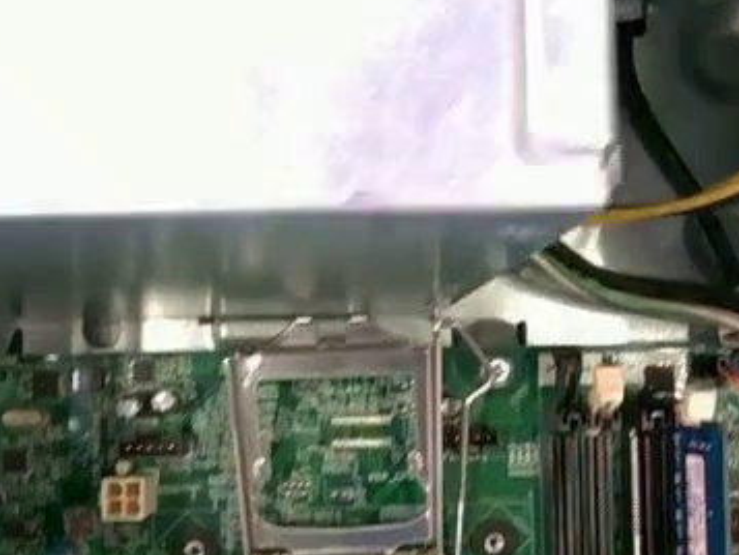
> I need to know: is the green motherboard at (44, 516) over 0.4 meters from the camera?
No.
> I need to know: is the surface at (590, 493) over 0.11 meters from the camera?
Yes.
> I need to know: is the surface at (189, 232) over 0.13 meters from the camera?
No.
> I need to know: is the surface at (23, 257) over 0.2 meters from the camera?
No.
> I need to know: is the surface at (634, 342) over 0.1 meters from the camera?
Yes.
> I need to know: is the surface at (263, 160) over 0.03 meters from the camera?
Yes.
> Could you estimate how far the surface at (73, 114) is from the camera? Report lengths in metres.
0.069 meters.
